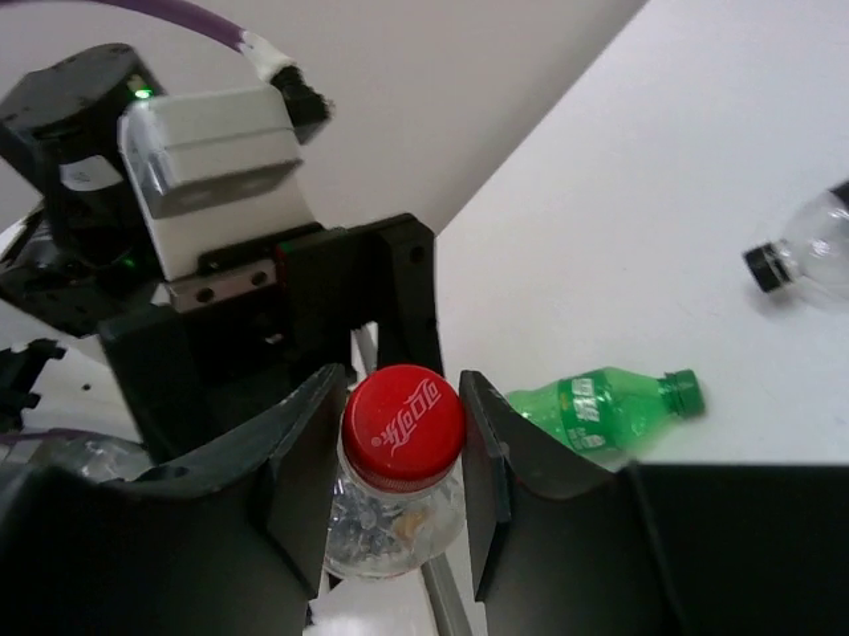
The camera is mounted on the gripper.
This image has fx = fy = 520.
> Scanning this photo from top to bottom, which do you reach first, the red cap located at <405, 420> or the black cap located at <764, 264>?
the black cap
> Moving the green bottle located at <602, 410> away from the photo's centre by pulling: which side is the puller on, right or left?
right
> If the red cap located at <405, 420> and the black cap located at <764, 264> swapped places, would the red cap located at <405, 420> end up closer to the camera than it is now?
no
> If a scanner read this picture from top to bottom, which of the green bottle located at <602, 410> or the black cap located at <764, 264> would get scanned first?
the black cap
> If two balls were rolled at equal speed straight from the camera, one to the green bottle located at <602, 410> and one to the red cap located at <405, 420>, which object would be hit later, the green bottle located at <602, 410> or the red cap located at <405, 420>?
the green bottle
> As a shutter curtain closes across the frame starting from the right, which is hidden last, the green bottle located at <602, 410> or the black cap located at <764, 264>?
the green bottle
